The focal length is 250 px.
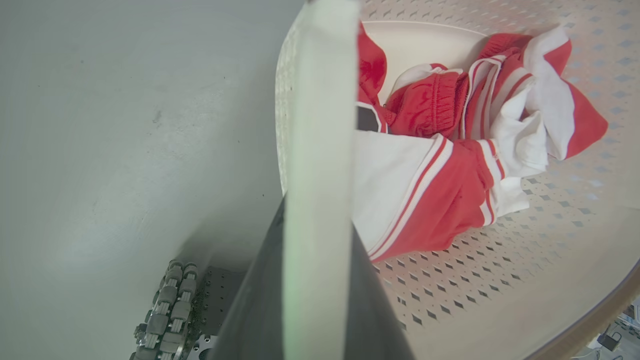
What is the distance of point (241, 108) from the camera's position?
373 millimetres

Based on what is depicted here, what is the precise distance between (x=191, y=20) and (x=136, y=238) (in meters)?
0.334

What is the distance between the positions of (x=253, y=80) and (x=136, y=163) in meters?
0.210

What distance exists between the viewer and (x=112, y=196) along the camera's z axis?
35.0cm

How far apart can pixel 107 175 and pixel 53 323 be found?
0.277 m

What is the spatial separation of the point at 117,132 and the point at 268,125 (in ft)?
0.690

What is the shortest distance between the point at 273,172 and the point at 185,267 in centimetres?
21.0

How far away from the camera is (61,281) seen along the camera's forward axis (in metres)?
0.357

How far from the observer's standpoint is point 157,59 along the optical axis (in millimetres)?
331

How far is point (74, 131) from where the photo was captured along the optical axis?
1.046 feet

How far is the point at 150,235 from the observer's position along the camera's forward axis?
379 millimetres

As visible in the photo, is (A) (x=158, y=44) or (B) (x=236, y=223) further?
(B) (x=236, y=223)

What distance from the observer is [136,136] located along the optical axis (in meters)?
0.342

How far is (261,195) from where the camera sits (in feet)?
1.368

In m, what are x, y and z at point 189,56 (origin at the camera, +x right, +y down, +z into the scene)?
(-0.183, -0.164, 0.340)

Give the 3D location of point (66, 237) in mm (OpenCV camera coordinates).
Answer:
(-376, 98, 345)

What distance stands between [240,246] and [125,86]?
29.7 centimetres

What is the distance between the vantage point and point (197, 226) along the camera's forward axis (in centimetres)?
39.7

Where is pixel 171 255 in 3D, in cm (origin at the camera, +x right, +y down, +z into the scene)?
(-24.3, 13.7, 39.6)
